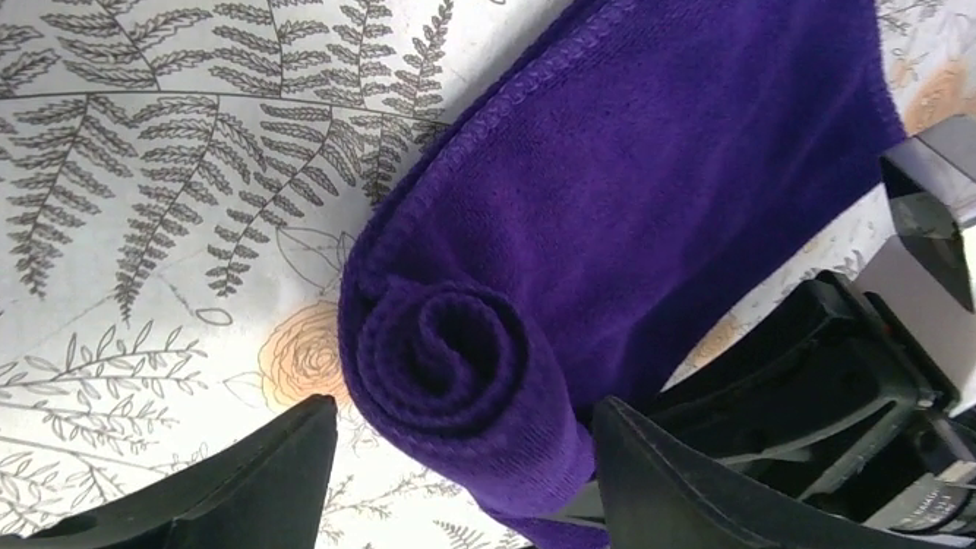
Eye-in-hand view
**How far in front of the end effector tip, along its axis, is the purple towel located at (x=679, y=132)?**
94 mm

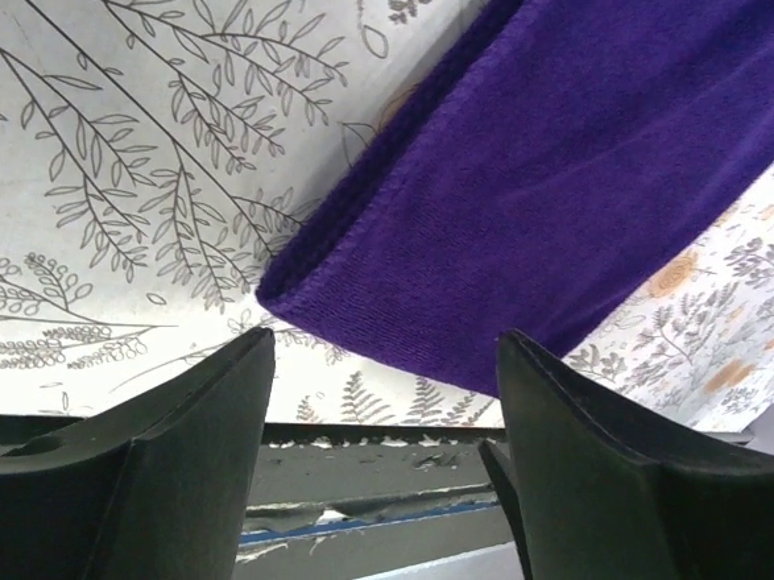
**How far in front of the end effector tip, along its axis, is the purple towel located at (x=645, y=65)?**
70 mm

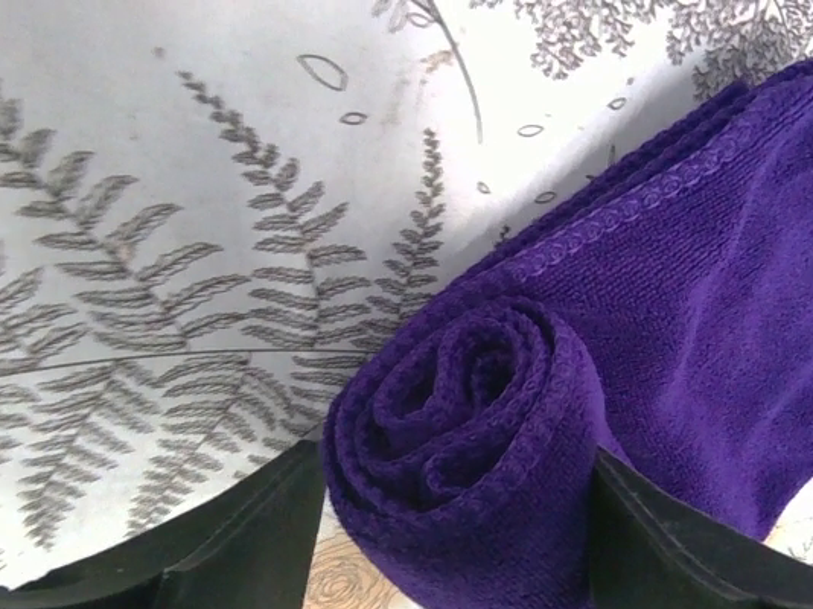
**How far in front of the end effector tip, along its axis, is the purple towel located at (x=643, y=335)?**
26 mm

